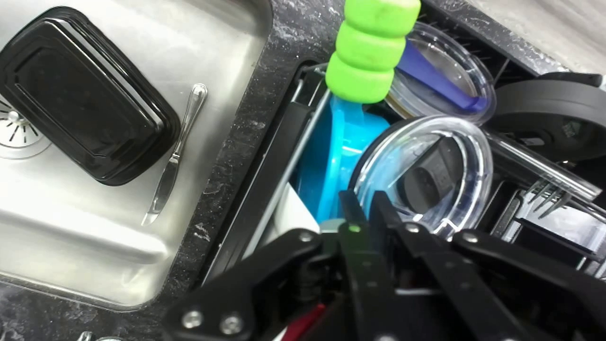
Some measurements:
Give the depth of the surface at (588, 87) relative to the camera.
About 204 millimetres.

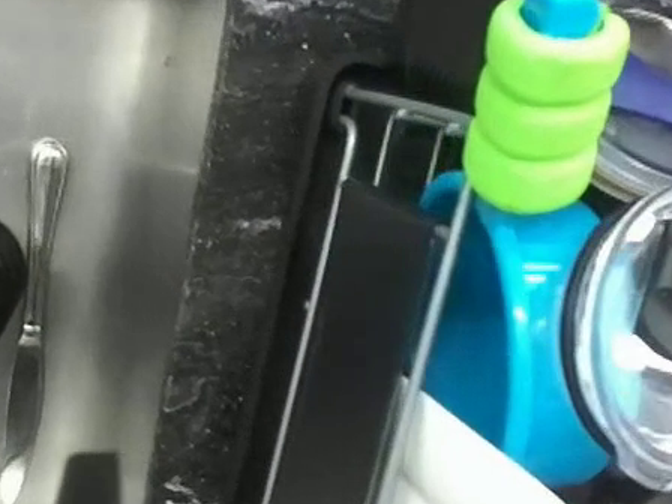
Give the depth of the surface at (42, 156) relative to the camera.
About 611 millimetres.

